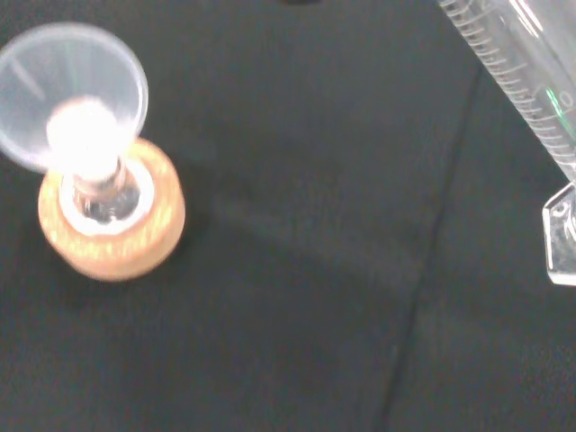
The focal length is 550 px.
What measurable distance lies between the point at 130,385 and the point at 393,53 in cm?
29.1

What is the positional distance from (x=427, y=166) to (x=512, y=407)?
0.521ft

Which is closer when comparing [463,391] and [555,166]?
[463,391]

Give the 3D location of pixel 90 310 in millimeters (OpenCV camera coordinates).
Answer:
(-116, 54, 322)

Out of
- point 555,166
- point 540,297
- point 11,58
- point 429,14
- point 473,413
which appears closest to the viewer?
point 11,58

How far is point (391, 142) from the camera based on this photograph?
0.381 metres

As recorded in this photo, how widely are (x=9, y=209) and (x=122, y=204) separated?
0.291 feet

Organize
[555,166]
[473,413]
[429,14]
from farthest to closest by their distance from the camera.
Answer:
[429,14], [555,166], [473,413]

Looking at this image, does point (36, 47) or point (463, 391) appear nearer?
point (36, 47)

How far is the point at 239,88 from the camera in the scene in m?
0.390

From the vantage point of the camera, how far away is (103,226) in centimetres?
30.5

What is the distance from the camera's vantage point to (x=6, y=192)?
347 mm

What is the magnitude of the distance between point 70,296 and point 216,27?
21.8 centimetres

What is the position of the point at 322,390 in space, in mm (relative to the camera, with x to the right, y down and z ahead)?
(18, 99, 313)

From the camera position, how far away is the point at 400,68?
407 millimetres

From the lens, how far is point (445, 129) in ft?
1.275

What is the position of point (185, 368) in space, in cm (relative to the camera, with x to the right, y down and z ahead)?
(-5.9, 8.6, 31.3)

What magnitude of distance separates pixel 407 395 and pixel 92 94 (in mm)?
231

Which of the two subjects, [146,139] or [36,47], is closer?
[36,47]

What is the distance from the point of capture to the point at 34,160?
221 mm

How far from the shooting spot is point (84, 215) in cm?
30.4

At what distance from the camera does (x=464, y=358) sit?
12.82 inches
